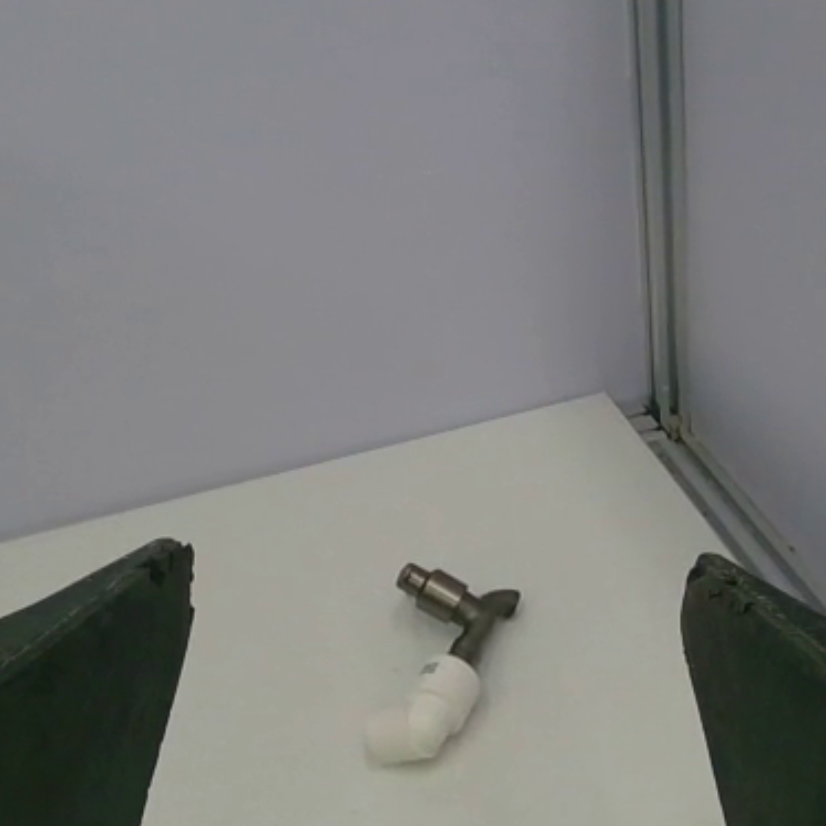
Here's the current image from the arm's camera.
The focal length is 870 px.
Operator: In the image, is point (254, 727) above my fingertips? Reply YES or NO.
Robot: NO
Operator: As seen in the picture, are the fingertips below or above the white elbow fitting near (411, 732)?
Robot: above
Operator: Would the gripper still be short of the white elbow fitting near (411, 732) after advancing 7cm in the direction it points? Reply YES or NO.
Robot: YES
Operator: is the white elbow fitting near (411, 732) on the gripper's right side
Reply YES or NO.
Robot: NO
